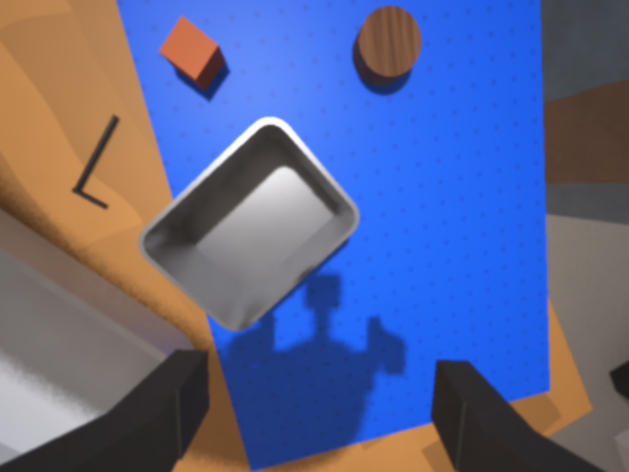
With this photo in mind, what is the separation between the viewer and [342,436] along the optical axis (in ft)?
0.92

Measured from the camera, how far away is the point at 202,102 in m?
0.22

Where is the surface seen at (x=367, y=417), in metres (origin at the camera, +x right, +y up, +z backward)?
(0.049, -0.168, -0.280)

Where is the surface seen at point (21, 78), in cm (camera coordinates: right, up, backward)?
(-19.1, 10.3, -20.7)

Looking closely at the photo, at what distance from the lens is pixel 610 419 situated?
57.06 inches

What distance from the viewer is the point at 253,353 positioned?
257 millimetres

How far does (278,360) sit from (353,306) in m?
0.08

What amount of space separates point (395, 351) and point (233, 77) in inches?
10.08

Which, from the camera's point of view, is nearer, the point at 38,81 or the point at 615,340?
the point at 38,81

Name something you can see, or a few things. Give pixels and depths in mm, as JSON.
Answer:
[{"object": "block", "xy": [193, 53], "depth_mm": 191}, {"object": "hex key", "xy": [92, 163], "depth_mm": 217}, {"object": "bin", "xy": [250, 226], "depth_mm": 235}, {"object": "cylinder", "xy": [386, 45], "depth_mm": 204}, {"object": "tray", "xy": [45, 339], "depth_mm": 235}]

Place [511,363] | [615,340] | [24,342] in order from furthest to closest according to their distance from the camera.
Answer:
[615,340] → [511,363] → [24,342]

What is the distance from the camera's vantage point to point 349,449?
285 millimetres

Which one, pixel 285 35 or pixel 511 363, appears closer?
pixel 285 35

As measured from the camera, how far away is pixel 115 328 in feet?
0.68

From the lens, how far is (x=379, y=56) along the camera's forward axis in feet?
0.67

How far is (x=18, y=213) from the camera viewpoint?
0.724 feet

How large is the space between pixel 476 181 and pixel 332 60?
149 mm

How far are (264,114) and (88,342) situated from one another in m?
0.22
